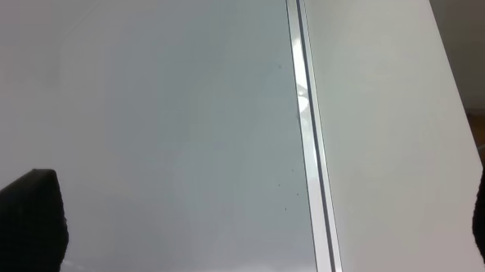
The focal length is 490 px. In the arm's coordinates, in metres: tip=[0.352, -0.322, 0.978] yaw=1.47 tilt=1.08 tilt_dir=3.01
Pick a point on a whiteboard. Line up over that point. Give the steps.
Whiteboard: pixel (148, 52)
Where the gripper would land: below the picture
Error right in the picture ≈ -0.089 m
Error up in the picture ≈ 0.247 m
Picture right, in the arm's axes = (cos(yaw), sin(yaw)) = (cos(1.47), sin(1.47)) = (0.101, 0.995)
Picture up, in the arm's axes = (-sin(yaw), cos(yaw)) = (-0.995, 0.101)
Move = error right × picture right + error up × picture up = -0.089 × (0.101, 0.995) + 0.247 × (-0.995, 0.101) = (-0.255, -0.064) m
New position = tip + move = (0.352, -0.322) + (-0.255, -0.064) = (0.097, -0.386) m
Distance to move = √((-0.255)² + (-0.064)²) = 0.263 m
Lined up before moving (within 0.02 m)? 0.263 ≥ 0.02, so no
